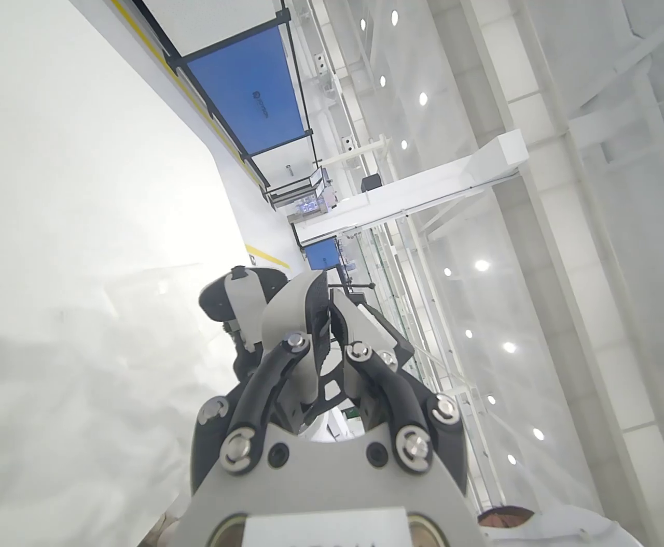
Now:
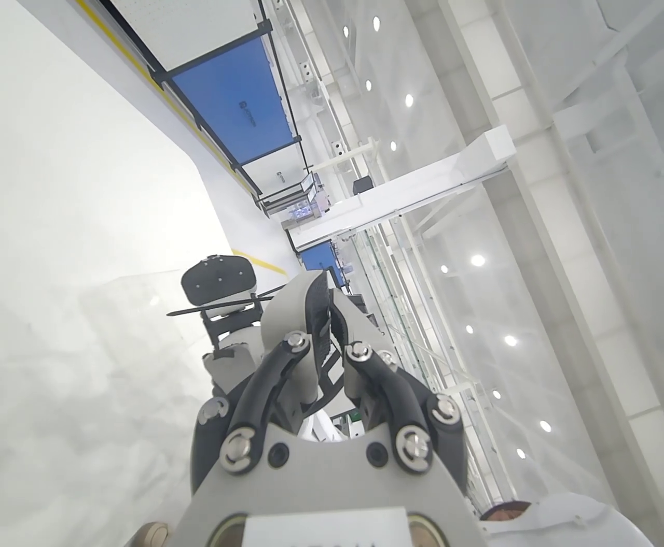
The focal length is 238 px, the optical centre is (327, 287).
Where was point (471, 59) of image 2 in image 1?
[489, 61]
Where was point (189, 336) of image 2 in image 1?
[207, 331]
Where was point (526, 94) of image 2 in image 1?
[543, 98]
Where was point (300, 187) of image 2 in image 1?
[308, 182]
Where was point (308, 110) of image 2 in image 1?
[320, 103]
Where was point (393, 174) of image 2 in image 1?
[402, 173]
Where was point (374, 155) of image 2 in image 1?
[384, 152]
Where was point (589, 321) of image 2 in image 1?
[589, 333]
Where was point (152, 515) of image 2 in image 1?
[168, 503]
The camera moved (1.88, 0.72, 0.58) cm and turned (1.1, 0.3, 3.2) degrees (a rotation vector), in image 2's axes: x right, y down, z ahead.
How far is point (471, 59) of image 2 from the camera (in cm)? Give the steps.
Same point in image 1: (489, 61)
Lens distortion: too large to triangulate
Estimated depth: about 220.8 cm
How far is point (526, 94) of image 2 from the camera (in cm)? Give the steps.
Same point in image 1: (543, 98)
Lens distortion: too large to triangulate
Estimated depth: about 215.3 cm
